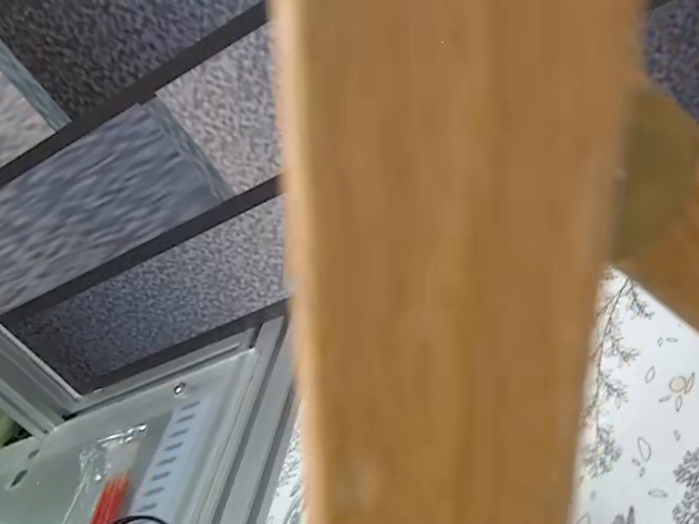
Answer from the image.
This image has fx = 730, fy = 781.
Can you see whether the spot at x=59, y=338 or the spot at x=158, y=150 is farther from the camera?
the spot at x=59, y=338

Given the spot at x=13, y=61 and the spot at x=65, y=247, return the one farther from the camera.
the spot at x=65, y=247

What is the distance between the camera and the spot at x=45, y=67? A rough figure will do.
461 mm

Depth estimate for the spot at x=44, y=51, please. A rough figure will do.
453 mm

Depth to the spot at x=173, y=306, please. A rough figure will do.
570 mm

